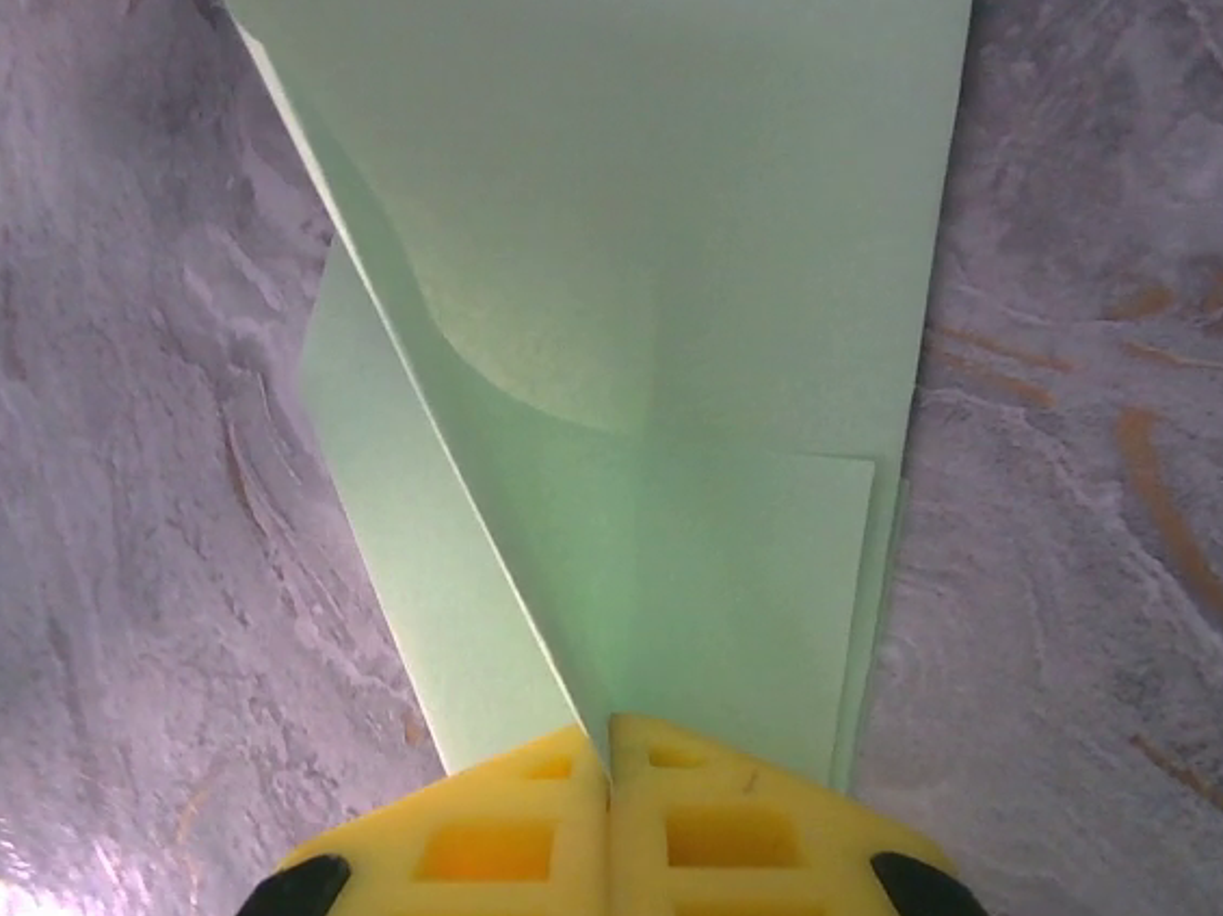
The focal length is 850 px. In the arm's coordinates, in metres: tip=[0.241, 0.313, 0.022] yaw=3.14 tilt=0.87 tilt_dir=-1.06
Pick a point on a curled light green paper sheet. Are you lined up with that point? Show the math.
Curled light green paper sheet: pixel (637, 159)
Spot straight below the gripper: (634, 759)
Gap right in the picture ≈ 0.007 m
Gap up in the picture ≈ 0.075 m
Picture right, in the arm's axes = (cos(yaw), sin(yaw)) = (cos(3.14), sin(3.14)) = (-1.000, 0.002)
Picture up, in the arm's axes = (-sin(yaw), cos(yaw)) = (-0.002, -1.000)
Move = gap right * picture right + gap up * picture up = 0.007 * (-1.000, 0.002) + 0.075 * (-0.002, -1.000) = (-0.007, -0.075) m
Target = tip + move = (0.241, 0.313) + (-0.007, -0.075) = (0.234, 0.238) m
Length of the move = sqrt((-0.007)^2 + (-0.075)^2) = 0.075 m
Lined up (within 0.02 m)? 0.075 >= 0.02, so no
